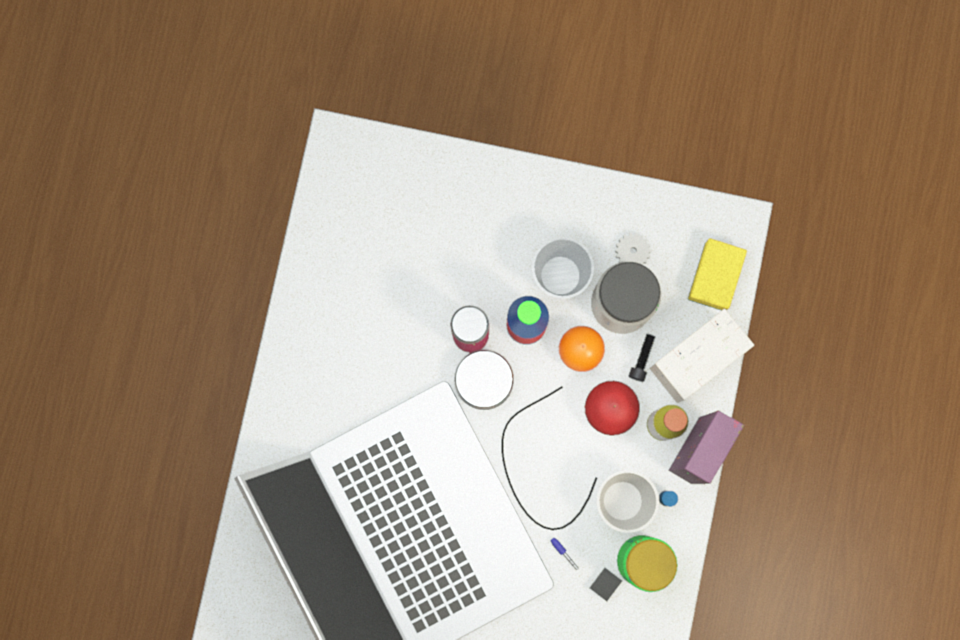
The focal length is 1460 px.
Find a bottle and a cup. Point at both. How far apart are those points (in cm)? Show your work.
Bottle: pixel (527, 320), depth ~ 195.1 cm
Cup: pixel (627, 501), depth ~ 206.8 cm
Gap in the image plane ~ 29.5 cm
Depth gap = 206.8 - 195.1 = 11.7 cm
Straight-line distance = sqrt(gap in the image plane**2 + depth gap**2) = sqrt(29.5**2 + 11.7**2) = 31.7 cm
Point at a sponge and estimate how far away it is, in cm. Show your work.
Position in the image: (717, 274)
Edge pixels: (707, 305), (727, 243)
Size in the image = sqrt((727 - 707)**2 + (305 - 243)**2) = 65 px
Real size ~ 9.3 cm
Depth = focal length * real size / size in the image = 1460 * 9.3 / 65 = 208.9 cm
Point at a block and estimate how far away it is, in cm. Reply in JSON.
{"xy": [605, 584], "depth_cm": 204.3}
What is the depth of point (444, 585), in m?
2.05
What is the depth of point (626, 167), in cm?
295.2
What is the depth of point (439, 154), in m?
2.13
